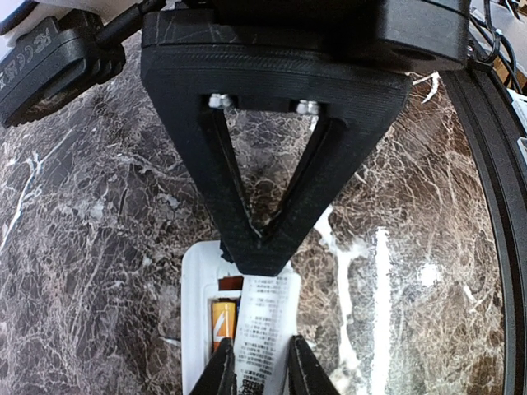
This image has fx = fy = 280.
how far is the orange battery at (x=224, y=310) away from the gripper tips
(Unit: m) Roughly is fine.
That's about 0.02 m.

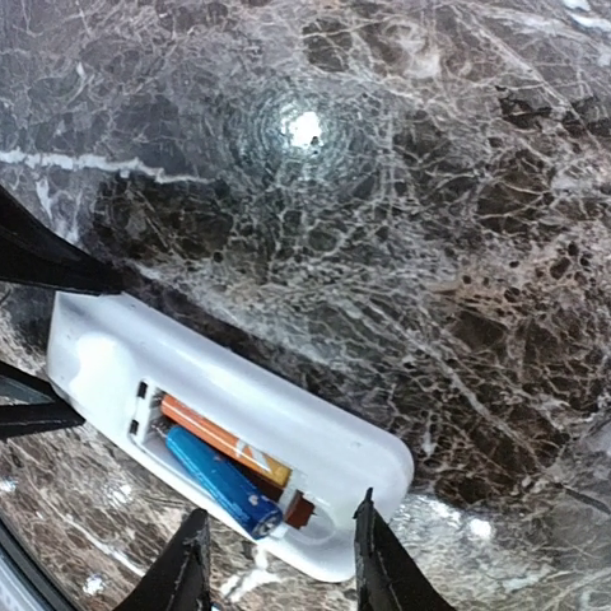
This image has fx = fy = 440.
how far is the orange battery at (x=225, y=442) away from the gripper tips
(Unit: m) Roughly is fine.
That's about 0.03 m.

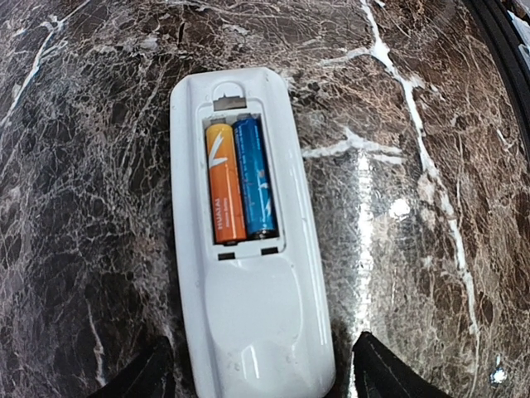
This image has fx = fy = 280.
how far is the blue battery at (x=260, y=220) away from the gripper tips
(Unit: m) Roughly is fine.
That's about 0.05 m.

